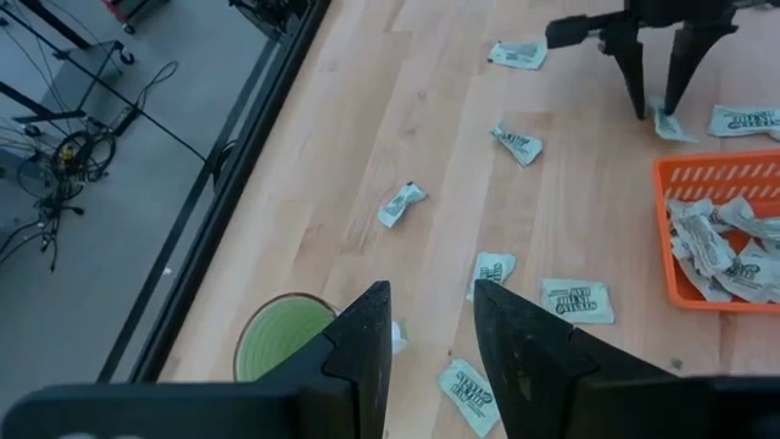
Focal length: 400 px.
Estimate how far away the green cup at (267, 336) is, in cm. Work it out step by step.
Actual span ≈ 7.7 cm
Opposite edges: (233, 362), (319, 297)
Span in pixels = sqrt((319 - 233)^2 + (362 - 297)^2) = 108 px
Distance from the camera = focal length * actual span / span in pixels = 400 * 7.7 / 108 = 28.5 cm
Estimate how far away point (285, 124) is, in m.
0.525
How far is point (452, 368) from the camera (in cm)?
32.8
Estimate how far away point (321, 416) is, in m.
0.041
